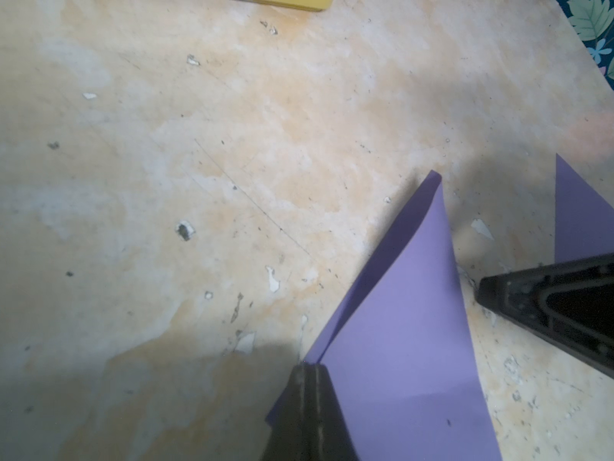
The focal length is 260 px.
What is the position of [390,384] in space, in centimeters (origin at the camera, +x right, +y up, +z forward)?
(3.2, -5.5, 9.7)

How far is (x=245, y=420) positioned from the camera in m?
0.082

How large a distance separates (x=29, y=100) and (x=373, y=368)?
0.146 m

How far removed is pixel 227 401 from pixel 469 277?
4.94 inches

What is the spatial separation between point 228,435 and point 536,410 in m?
0.151

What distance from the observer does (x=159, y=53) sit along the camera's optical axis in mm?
106

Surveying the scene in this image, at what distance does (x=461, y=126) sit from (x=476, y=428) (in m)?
0.160

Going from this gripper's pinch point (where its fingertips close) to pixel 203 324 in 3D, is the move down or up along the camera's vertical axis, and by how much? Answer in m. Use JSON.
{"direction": "up", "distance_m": 0.022}

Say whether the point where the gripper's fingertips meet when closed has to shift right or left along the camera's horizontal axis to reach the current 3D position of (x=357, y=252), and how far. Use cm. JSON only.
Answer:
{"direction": "right", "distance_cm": 2.0}

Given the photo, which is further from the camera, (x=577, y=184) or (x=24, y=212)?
(x=577, y=184)

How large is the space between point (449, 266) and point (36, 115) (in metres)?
0.171

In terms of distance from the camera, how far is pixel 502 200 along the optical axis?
164mm

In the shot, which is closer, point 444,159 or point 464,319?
point 464,319

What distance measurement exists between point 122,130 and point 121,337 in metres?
0.066

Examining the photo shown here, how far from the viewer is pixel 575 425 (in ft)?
0.438

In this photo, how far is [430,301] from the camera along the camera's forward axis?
4.48 inches

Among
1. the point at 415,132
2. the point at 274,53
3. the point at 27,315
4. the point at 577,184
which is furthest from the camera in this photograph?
the point at 577,184

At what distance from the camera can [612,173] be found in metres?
0.245

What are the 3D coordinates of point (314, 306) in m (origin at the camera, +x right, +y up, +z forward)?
(0.003, -0.027, 0.097)

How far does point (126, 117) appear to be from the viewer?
9.5 cm

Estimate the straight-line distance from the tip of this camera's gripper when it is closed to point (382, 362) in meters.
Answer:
0.027

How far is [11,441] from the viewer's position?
0.065 m

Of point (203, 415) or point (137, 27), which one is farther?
point (137, 27)

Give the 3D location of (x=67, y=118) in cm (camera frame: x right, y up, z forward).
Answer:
(-8.0, 3.5, 8.9)

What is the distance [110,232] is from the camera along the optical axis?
84 millimetres

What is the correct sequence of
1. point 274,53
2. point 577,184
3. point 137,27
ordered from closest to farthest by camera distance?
point 137,27 → point 274,53 → point 577,184

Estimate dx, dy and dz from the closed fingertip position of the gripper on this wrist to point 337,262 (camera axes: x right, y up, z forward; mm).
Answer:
(10, 38, 11)
